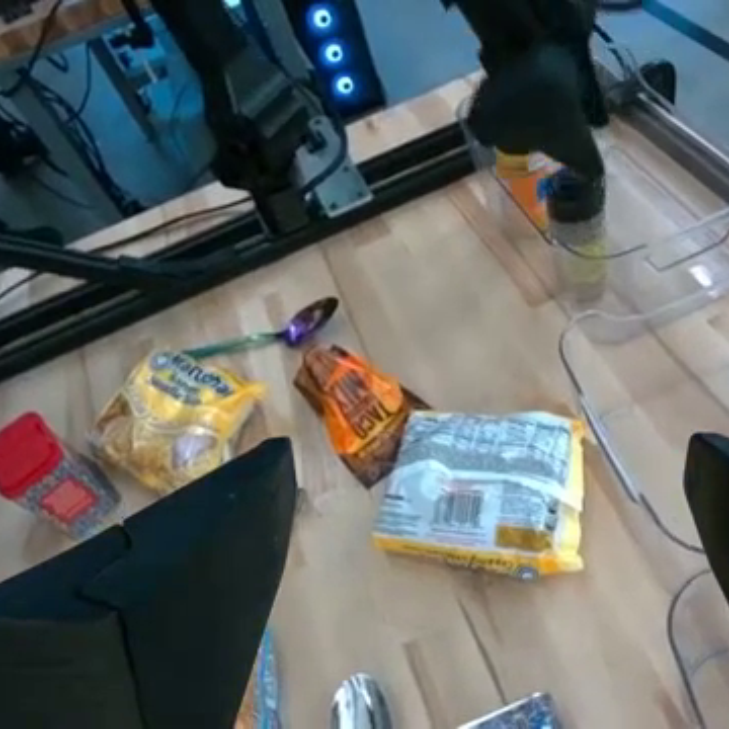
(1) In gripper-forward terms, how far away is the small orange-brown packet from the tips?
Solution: Around 14.8 in to go.
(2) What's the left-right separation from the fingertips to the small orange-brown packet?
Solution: 2.9 in to the left or so.
